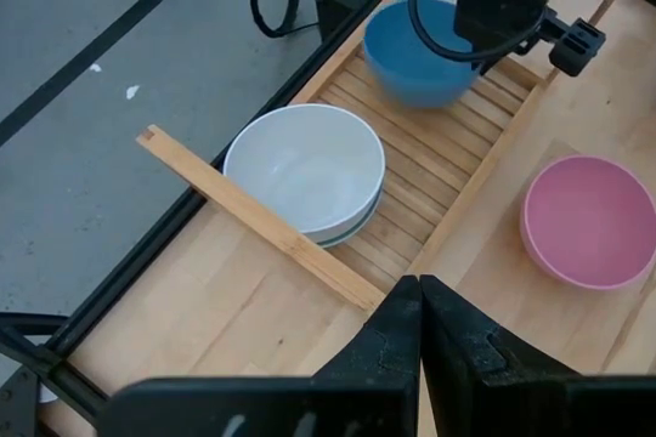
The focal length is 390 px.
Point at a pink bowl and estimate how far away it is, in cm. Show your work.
Position in the image: (591, 220)
Edge pixels: (573, 284), (608, 162)
Size in the image = sqrt((608 - 573)^2 + (284 - 162)^2) = 127 px
Actual size: about 14.5 cm
Depth = focal length * actual size / size in the image = 390 * 14.5 / 127 = 44.5 cm
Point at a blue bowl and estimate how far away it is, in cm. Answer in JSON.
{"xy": [396, 44], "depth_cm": 46.3}
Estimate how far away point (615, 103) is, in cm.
53.9
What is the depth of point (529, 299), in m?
0.465
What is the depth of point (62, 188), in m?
1.328
